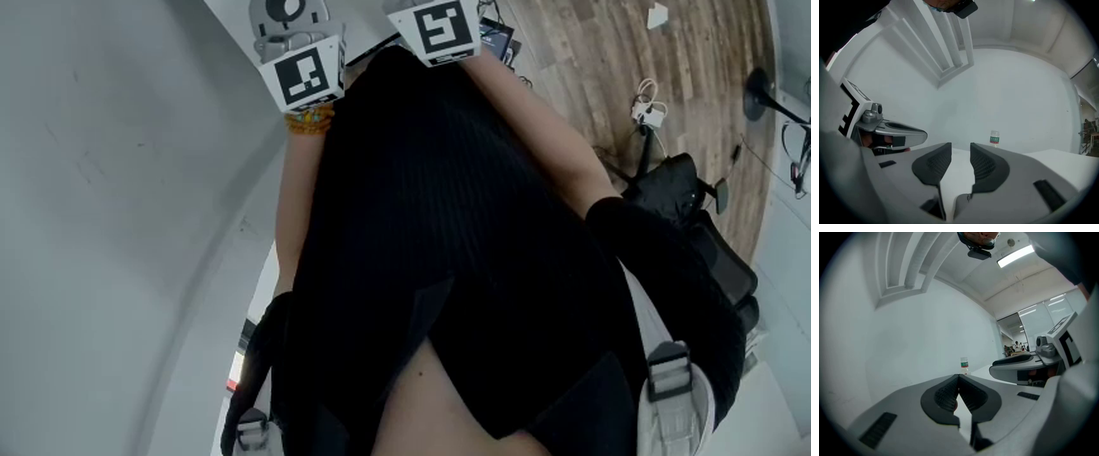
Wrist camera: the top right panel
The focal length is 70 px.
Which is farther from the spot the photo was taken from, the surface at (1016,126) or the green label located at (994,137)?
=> surface at (1016,126)
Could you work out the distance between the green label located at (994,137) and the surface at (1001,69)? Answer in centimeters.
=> 99.6
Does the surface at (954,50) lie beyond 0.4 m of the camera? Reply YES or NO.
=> YES
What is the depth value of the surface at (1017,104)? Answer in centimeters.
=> 62.3
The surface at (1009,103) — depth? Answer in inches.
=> 25.7
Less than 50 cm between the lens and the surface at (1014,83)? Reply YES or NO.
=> NO
